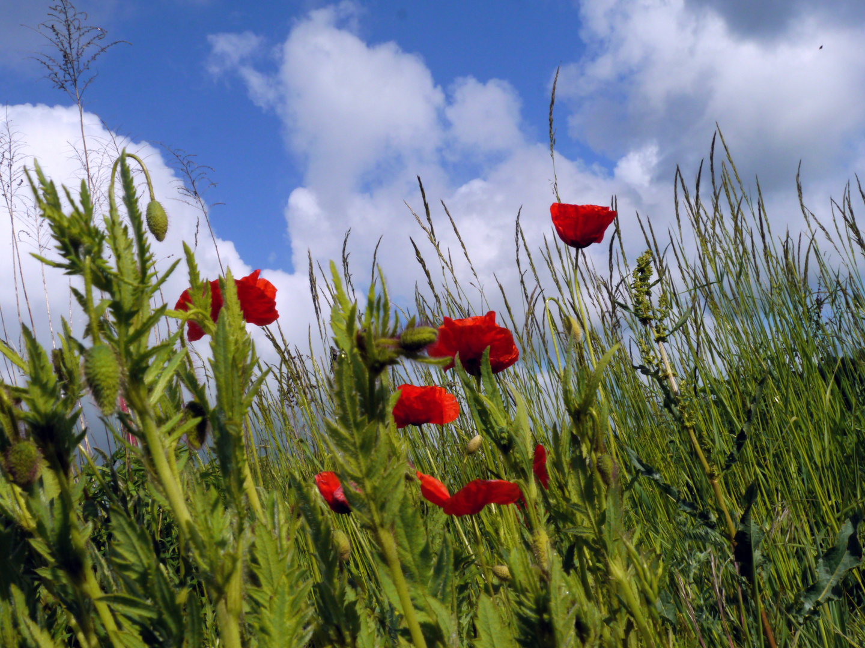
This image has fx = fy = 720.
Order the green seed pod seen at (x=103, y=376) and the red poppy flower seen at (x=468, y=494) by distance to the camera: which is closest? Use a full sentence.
Of the green seed pod seen at (x=103, y=376) and the red poppy flower seen at (x=468, y=494), the shallower in depth is the green seed pod.

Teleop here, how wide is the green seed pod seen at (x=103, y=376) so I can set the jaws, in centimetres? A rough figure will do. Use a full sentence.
The breadth of the green seed pod seen at (x=103, y=376) is about 1 cm.

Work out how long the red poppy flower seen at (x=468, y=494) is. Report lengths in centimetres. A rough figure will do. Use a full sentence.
Tip to tip, the red poppy flower seen at (x=468, y=494) measures about 6 cm.

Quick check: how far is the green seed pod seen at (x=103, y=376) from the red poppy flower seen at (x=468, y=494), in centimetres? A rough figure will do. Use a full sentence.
The distance of the green seed pod seen at (x=103, y=376) from the red poppy flower seen at (x=468, y=494) is about 23 cm.

